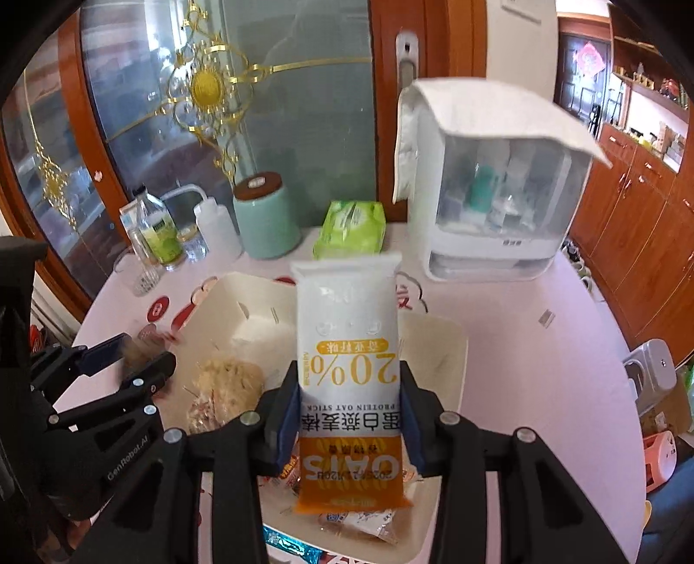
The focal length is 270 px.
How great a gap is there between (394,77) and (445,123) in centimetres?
22.5

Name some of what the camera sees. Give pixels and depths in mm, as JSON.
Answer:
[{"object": "bin", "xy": [434, 347], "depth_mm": 299}]

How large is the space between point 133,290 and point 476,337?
2.220 feet

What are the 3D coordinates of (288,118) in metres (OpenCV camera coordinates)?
(-0.107, -0.325, 0.389)

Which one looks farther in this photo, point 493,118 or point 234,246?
point 234,246

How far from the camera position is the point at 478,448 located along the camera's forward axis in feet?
0.195

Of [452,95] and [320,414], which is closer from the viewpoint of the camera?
[320,414]

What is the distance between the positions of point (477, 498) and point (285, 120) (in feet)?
1.732

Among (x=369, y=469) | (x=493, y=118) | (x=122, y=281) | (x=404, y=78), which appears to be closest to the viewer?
(x=369, y=469)

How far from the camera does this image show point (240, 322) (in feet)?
1.241

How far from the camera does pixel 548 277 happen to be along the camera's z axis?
402 millimetres

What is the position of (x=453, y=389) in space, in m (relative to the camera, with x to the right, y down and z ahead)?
(0.104, 0.090, 0.237)

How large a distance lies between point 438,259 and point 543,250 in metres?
0.174

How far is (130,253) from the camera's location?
1.852 ft

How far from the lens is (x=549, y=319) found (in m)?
0.346

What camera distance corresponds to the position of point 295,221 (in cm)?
46.9

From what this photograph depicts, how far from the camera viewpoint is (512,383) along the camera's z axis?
0.963ft

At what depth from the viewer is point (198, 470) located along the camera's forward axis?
2.41 inches
